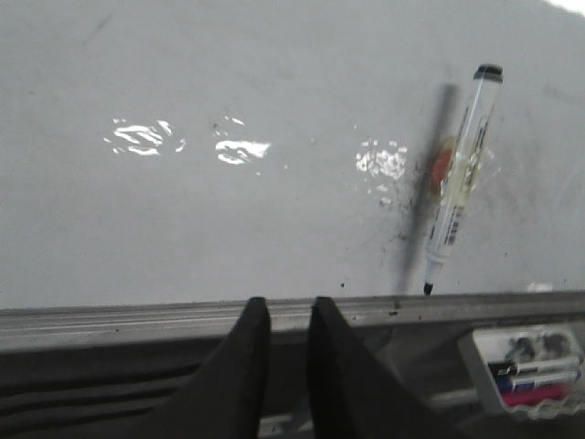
Question: Where along the depth axis is the grey edge rail at pixel 137,317, counting from the camera? Report lengths in mm.
Answer: around 219 millimeters

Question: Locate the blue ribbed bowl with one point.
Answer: no blue ribbed bowl visible

